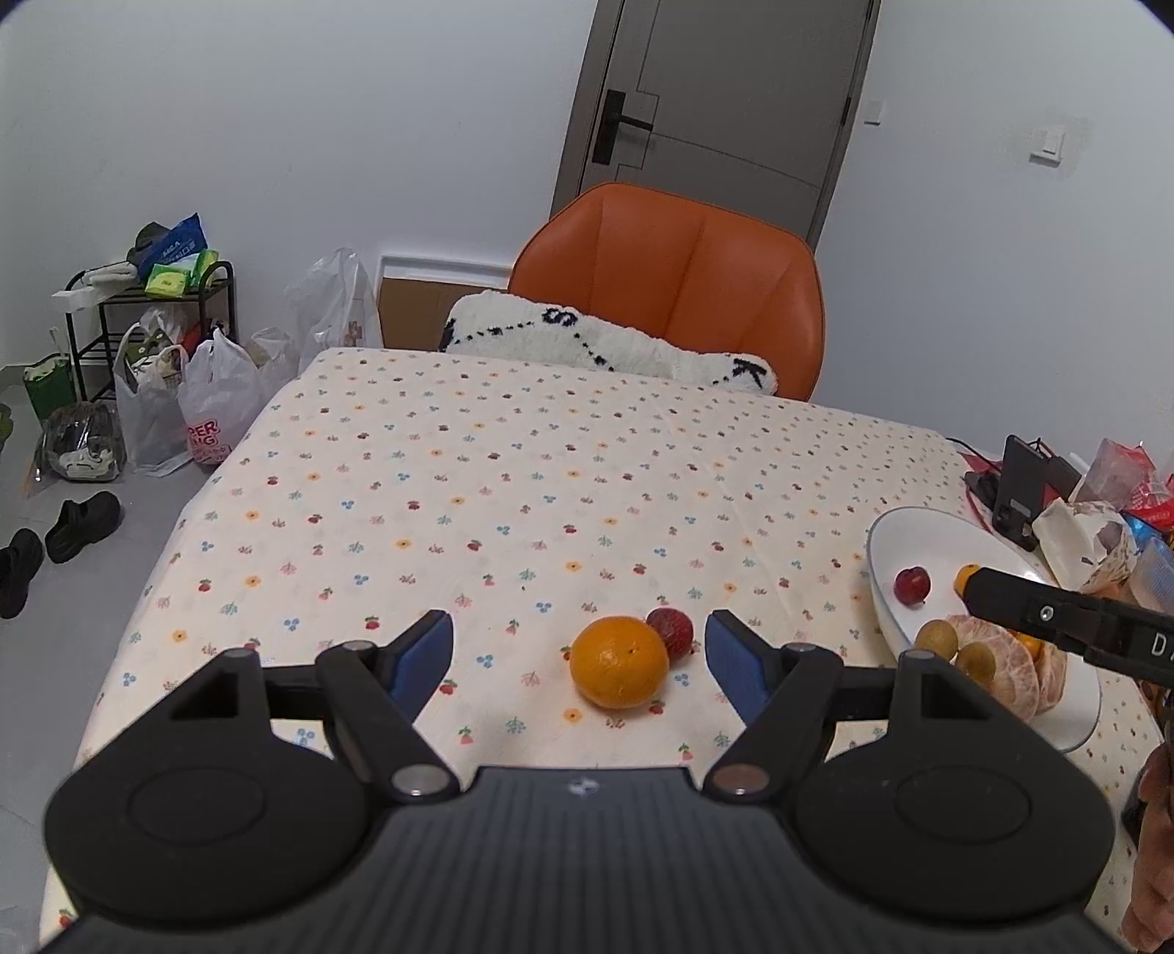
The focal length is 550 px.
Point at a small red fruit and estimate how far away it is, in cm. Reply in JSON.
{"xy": [674, 627], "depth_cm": 23.9}
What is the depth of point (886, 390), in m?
1.313
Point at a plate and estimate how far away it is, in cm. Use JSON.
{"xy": [939, 541], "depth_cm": 33.7}
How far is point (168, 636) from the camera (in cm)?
18.8
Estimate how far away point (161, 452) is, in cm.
123.9
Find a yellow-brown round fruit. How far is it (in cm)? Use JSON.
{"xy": [617, 657], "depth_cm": 20.6}
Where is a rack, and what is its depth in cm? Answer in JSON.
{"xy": [210, 279], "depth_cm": 128.7}
